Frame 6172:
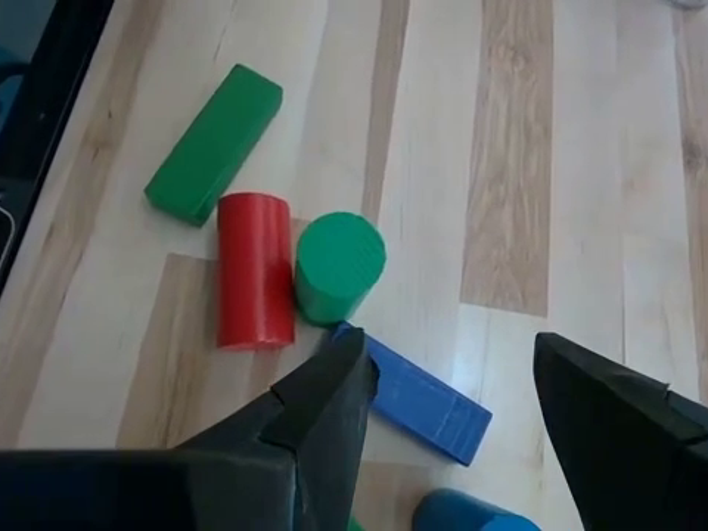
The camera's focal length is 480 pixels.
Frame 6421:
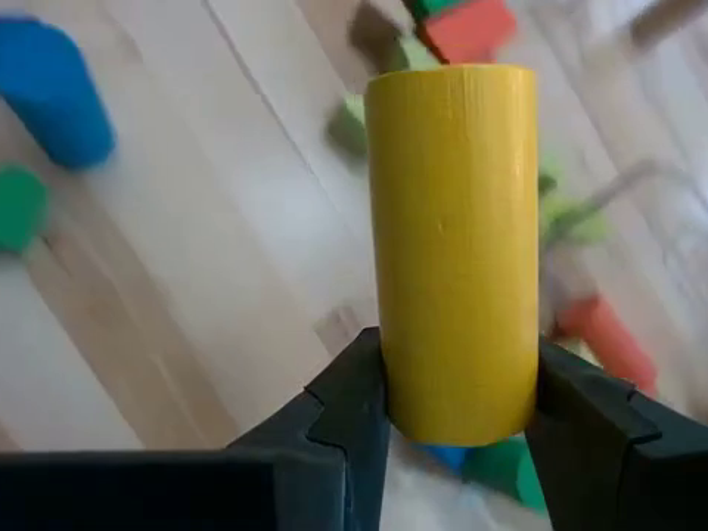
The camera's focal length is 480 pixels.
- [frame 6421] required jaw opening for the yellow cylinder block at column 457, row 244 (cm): 3
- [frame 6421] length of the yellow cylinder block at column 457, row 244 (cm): 6
